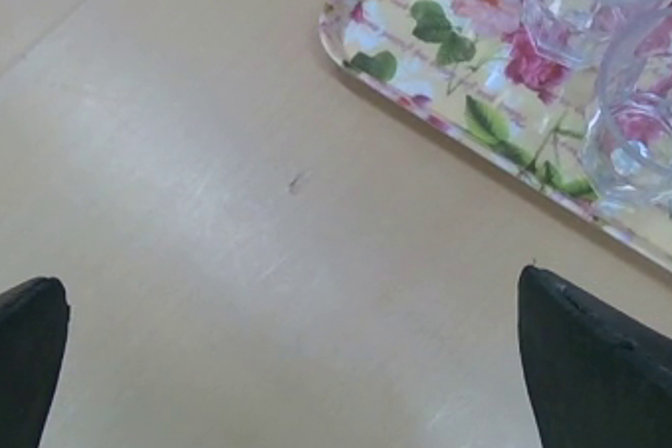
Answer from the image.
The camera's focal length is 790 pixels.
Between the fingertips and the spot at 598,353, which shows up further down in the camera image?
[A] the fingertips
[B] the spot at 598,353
[B] the spot at 598,353
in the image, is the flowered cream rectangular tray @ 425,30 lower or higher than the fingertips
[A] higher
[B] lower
[A] higher
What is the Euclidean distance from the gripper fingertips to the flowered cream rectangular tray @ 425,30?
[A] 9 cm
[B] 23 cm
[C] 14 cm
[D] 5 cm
[B] 23 cm
